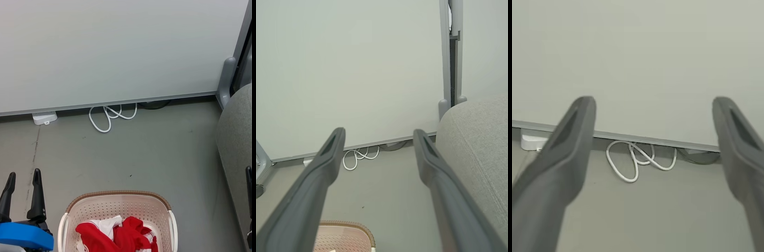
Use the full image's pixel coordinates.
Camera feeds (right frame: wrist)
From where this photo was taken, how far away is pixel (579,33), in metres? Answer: about 0.677 m
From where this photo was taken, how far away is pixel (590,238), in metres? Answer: about 0.678 m
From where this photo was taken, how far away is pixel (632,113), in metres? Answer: about 0.805 m
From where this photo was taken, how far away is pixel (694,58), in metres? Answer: about 0.718 m
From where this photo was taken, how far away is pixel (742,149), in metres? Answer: about 0.082 m
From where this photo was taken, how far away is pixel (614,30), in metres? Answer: about 0.673 m
